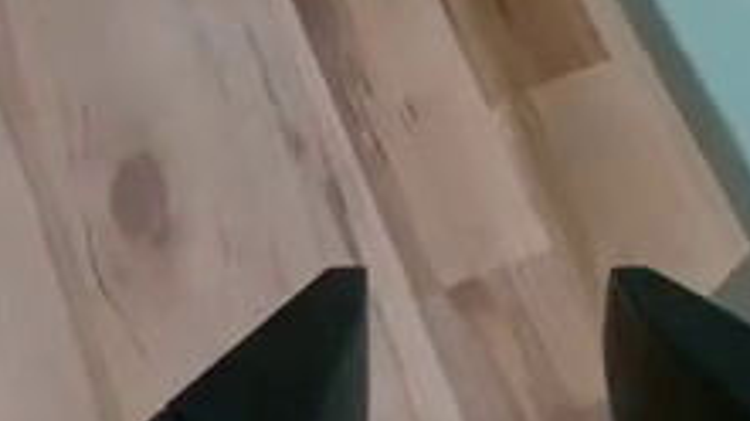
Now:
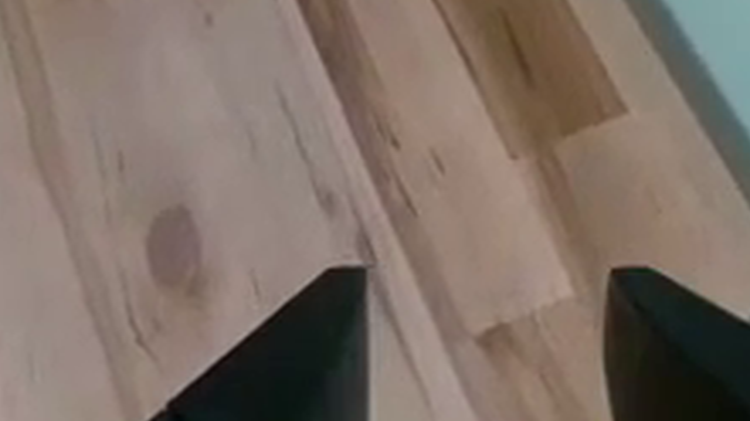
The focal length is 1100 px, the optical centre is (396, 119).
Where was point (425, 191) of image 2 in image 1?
[398, 139]
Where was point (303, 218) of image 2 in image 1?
[272, 166]
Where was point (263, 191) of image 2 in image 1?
[231, 138]
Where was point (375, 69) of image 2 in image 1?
[348, 11]
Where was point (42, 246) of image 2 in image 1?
[4, 194]
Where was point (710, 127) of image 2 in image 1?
[675, 91]
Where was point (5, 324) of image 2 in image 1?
out of view
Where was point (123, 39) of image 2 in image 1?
out of view
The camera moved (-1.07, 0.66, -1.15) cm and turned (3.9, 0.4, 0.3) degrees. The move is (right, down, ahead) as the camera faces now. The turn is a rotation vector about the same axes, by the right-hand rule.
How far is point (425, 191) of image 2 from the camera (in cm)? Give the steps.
In image 1: (398, 139)
Lens distortion: small
Corrected for the turn = (398, 139) rotated by (-3.9, -0.4, -0.3) degrees = (391, 214)
Disparity in x = 391 - 425 = -34 px
Pixels from centre = 391 - 396 = -5 px
Depth = (focal length × move right - pixels from centre × move ahead) / disparity = (1100 × (-1.07) - (-5) × (-1.15)) / (-34) = (-1177 - 5.75) / (-34) = -1182.75 / (-34) = 34.8 cm
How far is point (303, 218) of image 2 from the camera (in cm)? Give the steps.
In image 1: (272, 166)
Lens distortion: small
Corrected for the turn = (272, 166) rotated by (-3.9, -0.4, -0.3) degrees = (264, 242)
Disparity in x = 264 - 303 = -39 px
Pixels from centre = 264 - 396 = -132 px
Depth = (focal length × move right - pixels from centre × move ahead) / disparity = (1100 × (-1.07) - (-132) × (-1.15)) / (-39) = (-1177 - 151.8) / (-39) = -1328.8 / (-39) = 34.1 cm
